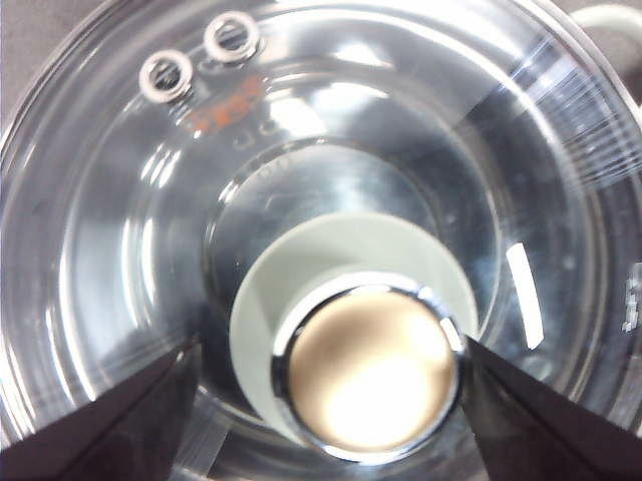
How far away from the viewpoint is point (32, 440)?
77 mm

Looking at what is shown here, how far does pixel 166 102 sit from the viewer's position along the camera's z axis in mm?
169

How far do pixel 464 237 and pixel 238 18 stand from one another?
166 millimetres

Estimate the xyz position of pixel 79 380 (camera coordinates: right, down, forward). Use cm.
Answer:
(-9.6, 5.3, 17.3)

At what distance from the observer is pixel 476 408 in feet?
0.362

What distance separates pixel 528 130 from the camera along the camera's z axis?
18.8cm

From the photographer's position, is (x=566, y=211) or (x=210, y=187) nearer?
(x=566, y=211)

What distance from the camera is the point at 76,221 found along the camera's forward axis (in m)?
0.171

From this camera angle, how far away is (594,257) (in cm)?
18.7

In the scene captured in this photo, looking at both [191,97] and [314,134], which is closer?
[191,97]

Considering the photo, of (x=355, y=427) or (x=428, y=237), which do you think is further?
(x=428, y=237)

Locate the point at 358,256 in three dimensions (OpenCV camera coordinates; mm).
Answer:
(6, 4, 118)

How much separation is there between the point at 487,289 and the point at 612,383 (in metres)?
0.085

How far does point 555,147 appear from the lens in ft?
0.595

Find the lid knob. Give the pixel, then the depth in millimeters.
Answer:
(366, 366), 104 millimeters

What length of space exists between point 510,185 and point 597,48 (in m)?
0.085

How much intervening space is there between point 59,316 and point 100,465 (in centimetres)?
11.2

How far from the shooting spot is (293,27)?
0.157 m
